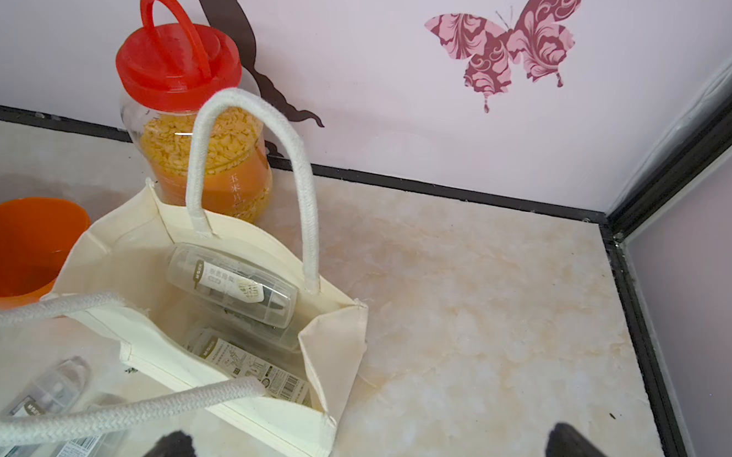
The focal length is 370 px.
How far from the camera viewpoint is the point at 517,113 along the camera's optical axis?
0.513 metres

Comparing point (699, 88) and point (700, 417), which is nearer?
point (700, 417)

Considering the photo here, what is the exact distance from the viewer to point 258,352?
14.91 inches

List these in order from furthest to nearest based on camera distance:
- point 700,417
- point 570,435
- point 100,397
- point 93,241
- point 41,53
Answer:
point 41,53, point 700,417, point 100,397, point 93,241, point 570,435

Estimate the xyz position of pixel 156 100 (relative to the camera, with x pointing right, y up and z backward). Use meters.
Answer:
(-0.188, 0.107, -0.338)

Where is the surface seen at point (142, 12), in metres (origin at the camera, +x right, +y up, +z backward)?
(-0.207, 0.186, -0.352)

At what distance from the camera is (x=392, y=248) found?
49.8cm

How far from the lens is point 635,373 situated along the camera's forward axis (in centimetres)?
43.3

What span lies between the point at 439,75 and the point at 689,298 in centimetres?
42.3

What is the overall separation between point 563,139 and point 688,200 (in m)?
0.180

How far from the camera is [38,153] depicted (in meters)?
0.526

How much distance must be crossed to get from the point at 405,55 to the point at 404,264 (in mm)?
248

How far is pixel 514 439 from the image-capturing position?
380 mm

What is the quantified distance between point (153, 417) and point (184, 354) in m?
0.067

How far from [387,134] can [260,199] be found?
0.681ft

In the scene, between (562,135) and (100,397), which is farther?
(562,135)

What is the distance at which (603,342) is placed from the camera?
452 millimetres

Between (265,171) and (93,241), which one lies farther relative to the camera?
(265,171)

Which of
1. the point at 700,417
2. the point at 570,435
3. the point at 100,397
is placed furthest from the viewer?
the point at 700,417

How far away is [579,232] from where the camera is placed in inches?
21.57

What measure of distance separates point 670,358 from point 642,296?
93mm

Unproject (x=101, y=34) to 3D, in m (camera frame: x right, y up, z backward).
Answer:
(-0.342, 0.234, -0.491)

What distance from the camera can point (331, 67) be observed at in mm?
495
